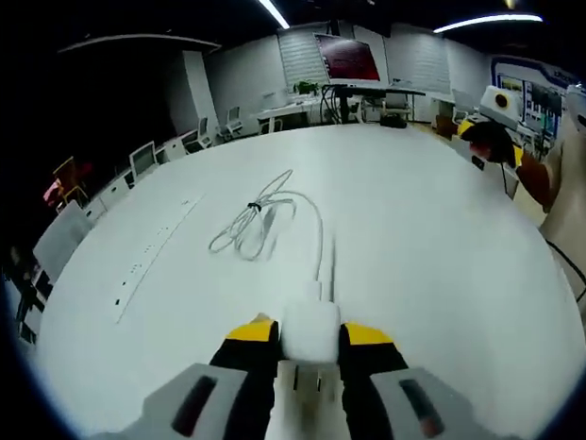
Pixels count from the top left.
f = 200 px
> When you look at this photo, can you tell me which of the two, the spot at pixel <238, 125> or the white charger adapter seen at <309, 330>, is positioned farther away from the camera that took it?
spot at pixel <238, 125>
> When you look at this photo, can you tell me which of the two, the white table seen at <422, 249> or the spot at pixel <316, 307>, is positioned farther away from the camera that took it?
white table seen at <422, 249>
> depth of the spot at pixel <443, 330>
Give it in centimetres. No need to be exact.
10
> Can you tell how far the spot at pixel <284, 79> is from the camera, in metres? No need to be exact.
3.52
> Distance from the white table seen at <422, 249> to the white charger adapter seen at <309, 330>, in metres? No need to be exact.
0.14
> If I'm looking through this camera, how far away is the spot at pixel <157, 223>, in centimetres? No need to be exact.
33
